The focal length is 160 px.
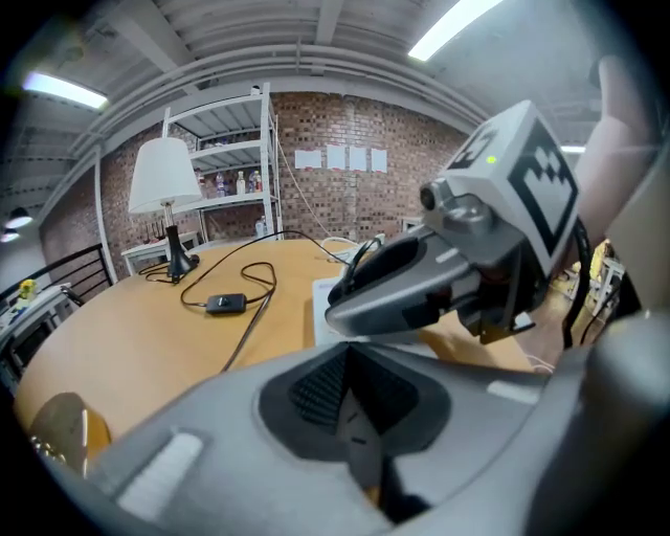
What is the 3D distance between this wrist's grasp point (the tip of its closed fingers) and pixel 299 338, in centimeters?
7.1

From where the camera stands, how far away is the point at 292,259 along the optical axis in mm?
415

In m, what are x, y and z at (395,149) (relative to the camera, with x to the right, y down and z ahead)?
(0.694, -1.435, 1.599)

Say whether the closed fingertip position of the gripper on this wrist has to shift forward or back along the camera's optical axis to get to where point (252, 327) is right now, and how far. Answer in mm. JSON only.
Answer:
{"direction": "forward", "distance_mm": 58}

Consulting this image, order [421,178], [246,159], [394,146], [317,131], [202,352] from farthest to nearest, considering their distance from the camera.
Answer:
1. [421,178]
2. [394,146]
3. [317,131]
4. [246,159]
5. [202,352]

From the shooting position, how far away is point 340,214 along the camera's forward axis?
68.97 inches

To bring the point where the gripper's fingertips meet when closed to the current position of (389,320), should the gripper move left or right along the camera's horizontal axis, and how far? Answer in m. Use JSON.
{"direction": "right", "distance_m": 0.022}

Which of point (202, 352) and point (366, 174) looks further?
point (366, 174)

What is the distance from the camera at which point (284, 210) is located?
62.72 inches

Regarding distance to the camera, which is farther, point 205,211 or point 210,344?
point 205,211

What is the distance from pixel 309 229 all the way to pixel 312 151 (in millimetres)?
865

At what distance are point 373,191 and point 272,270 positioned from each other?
5.794 ft

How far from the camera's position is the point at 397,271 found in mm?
94

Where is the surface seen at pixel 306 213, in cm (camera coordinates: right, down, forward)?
(-35.8, -58.5, 165.8)

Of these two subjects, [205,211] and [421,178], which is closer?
[205,211]

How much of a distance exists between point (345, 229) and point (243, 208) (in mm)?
1178

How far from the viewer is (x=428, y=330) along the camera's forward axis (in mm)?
154

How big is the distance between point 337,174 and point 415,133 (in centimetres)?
124.0

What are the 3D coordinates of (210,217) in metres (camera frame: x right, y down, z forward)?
(-1.406, -0.536, 1.403)

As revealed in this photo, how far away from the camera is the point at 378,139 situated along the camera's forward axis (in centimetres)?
152.1

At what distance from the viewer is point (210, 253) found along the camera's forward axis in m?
0.49

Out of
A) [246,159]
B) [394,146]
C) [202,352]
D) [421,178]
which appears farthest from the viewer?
[421,178]

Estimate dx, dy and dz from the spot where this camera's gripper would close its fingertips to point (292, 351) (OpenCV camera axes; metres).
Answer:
(-0.053, 0.030, 0.028)

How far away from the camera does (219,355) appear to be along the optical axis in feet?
0.41

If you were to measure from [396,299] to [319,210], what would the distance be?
5.725ft

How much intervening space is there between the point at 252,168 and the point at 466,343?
75.44 inches

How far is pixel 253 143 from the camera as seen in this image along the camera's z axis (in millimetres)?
870
